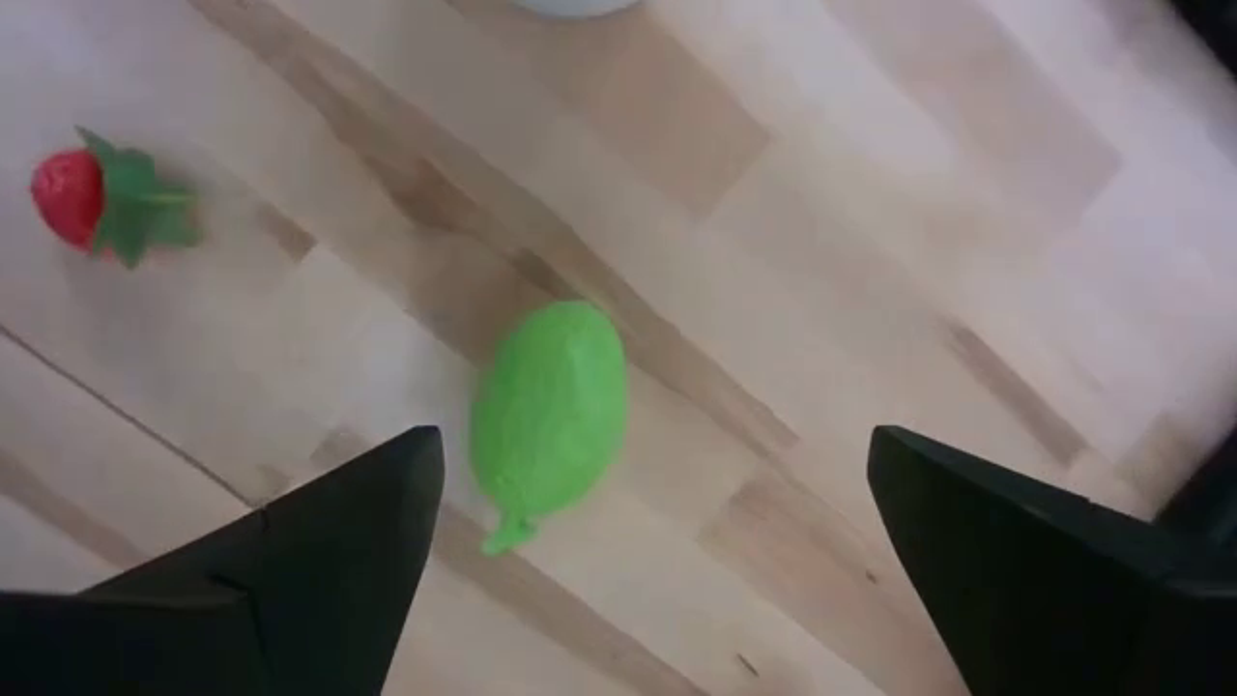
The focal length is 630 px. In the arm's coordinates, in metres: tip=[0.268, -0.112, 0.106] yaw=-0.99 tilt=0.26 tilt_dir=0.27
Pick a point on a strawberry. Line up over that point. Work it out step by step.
Strawberry: at (109, 205)
Going straight down, the gripper lands at: (619, 362)
Gap right in the image ≈ -0.148 m
Gap up in the image ≈ 0.051 m
Image right, in the arm's axes = (cos(yaw), sin(yaw)) = (cos(-0.99), sin(-0.99)) = (0.549, -0.836)
Image up, in the arm's axes = (-sin(yaw), cos(yaw)) = (0.836, 0.549)
Move = gap right × image right + gap up × image up = -0.148 × (0.549, -0.836) + 0.051 × (0.836, 0.549) = (-0.039, 0.152) m
Target = tip + move = (0.268, -0.112) + (-0.039, 0.152) = (0.229, 0.040) m
Length of the move = √((-0.039)² + 0.152²) = 0.157 m
Lined up before the move (within 0.02 m)? 0.157 ≥ 0.02, so no
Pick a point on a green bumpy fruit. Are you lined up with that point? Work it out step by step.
Green bumpy fruit: at (551, 397)
Going straight down, the gripper lands at: (619, 362)
Gap right in the image ≈ -0.023 m
Gap up in the image ≈ -0.004 m
Image right, in the arm's axes = (cos(yaw), sin(yaw)) = (cos(-0.99), sin(-0.99)) = (0.549, -0.836)
Image up, in the arm's axes = (-sin(yaw), cos(yaw)) = (0.836, 0.549)
Move = gap right × image right + gap up × image up = -0.023 × (0.549, -0.836) + (-0.004) × (0.836, 0.549) = (-0.016, 0.017) m
Target = tip + move = (0.268, -0.112) + (-0.016, 0.017) = (0.252, -0.095) m
Length of the move = √((-0.016)² + 0.017²) = 0.023 m
Lined up (within 0.02 m)? 0.023 ≥ 0.02, so no
